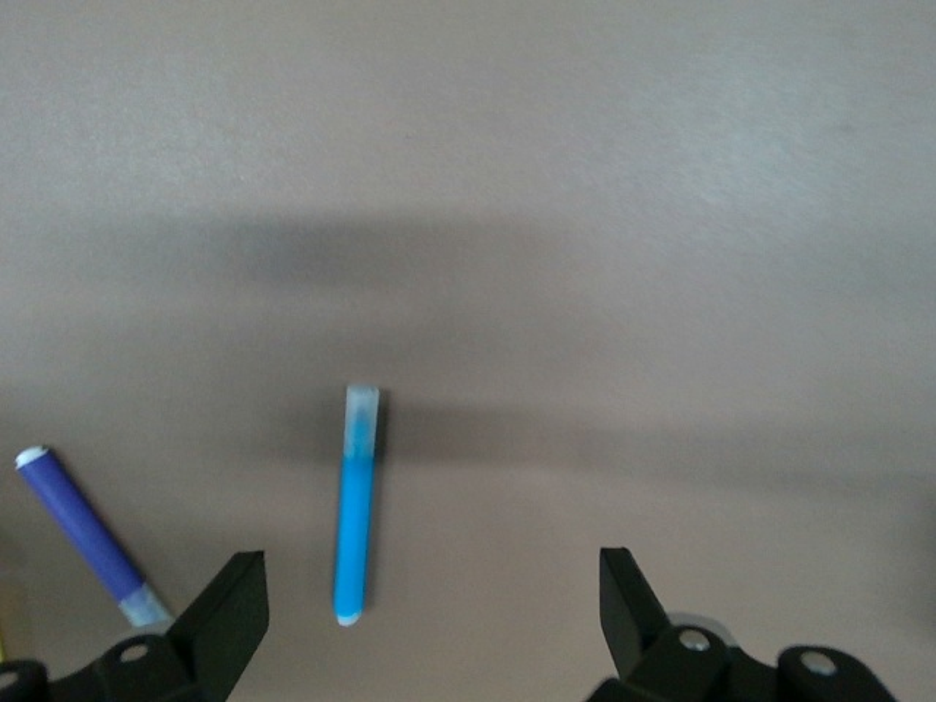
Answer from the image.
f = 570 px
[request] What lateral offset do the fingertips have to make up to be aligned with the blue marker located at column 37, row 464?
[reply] left by 22.0 centimeters
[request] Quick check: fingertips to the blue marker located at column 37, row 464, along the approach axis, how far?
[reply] 13.7 centimeters
